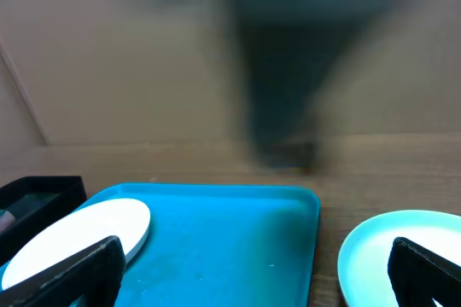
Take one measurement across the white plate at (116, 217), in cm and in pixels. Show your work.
True size ≈ 18.5 cm
Opposite edges: (17, 253), (149, 224)
Size in pixels = √((149 - 17)² + (253 - 224)²) = 135 px
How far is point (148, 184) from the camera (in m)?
0.52
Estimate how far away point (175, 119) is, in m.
0.73
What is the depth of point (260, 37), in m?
0.57
